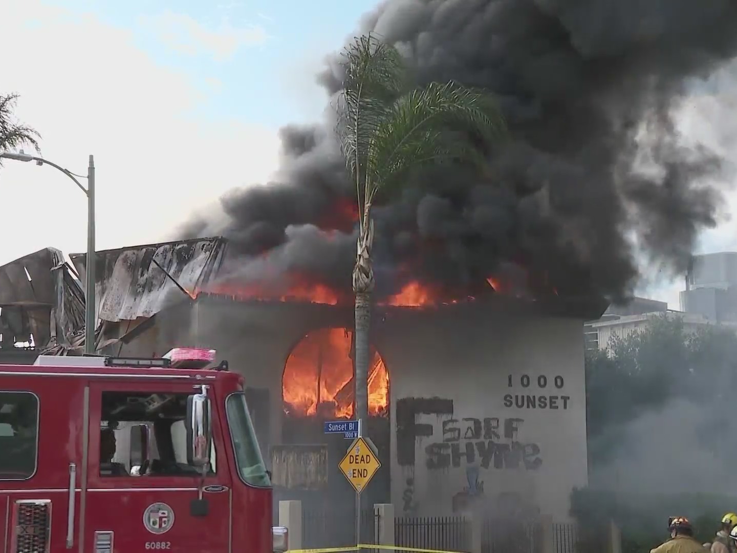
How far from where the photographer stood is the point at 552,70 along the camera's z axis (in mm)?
20581

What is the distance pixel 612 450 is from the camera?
23.0 m

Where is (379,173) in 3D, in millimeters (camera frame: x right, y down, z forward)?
(171, -1603, 14424)

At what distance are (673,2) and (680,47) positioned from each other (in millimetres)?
1138

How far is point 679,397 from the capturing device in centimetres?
2565

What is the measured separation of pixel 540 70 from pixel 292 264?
7.05 meters

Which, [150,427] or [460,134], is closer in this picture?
[150,427]

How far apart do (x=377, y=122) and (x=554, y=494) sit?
959cm

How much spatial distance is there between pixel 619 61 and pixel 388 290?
23.7 ft

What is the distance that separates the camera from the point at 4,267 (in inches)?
984

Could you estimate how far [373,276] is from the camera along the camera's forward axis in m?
18.5

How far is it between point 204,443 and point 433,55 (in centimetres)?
1603

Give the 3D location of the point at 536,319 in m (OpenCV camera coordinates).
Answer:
(3.68, 0.95, 20.39)

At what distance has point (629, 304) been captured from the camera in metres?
21.5

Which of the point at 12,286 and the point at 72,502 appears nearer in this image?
the point at 72,502

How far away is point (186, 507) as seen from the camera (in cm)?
631

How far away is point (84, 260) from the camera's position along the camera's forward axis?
2403cm

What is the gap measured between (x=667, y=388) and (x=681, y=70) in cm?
1186

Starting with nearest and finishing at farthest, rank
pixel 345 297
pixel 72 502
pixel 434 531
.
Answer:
pixel 72 502 < pixel 434 531 < pixel 345 297

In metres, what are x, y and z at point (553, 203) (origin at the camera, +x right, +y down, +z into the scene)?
(3.96, -1.58, 19.97)

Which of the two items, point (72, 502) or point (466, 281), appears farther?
point (466, 281)

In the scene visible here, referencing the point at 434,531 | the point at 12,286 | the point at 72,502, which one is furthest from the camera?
the point at 12,286

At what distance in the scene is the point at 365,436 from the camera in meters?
13.0
